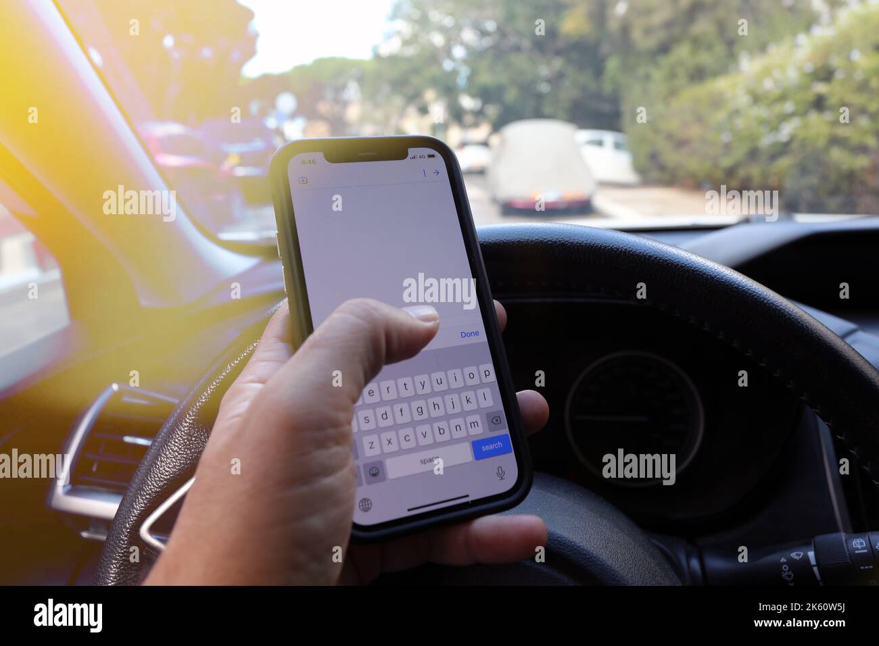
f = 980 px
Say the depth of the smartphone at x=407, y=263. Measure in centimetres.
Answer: 38.1 cm.
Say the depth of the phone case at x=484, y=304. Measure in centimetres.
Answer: 39.0 cm.
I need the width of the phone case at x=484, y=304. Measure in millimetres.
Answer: 78 mm.
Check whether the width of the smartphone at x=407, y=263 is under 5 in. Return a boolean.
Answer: True
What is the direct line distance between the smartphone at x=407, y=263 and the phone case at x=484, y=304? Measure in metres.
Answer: 0.036 m.
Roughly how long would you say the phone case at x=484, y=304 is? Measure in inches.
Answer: 6.2 in.
